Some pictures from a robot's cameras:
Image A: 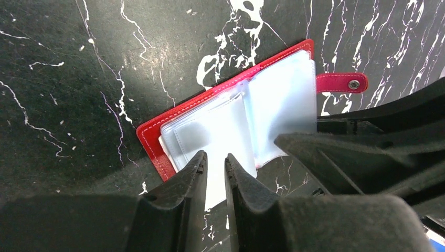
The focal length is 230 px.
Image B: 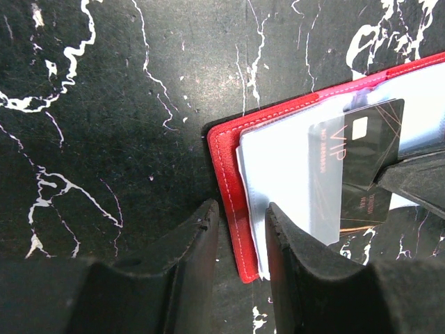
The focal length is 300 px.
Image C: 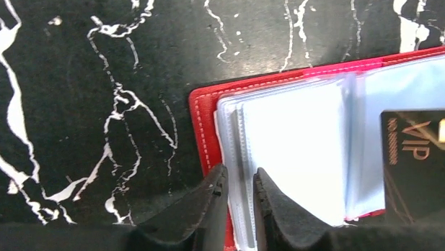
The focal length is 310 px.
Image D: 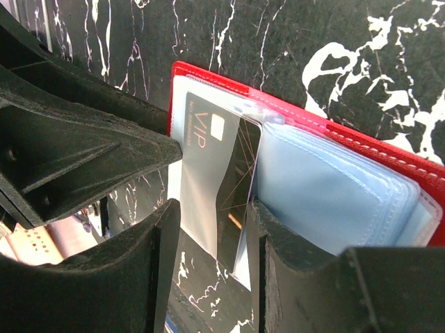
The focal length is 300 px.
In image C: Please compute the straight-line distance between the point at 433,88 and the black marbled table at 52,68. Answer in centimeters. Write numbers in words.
Nineteen centimetres

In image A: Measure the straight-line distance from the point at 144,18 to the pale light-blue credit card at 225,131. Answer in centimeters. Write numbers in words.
Nine centimetres

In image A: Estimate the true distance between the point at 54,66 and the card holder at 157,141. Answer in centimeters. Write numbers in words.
Seven centimetres

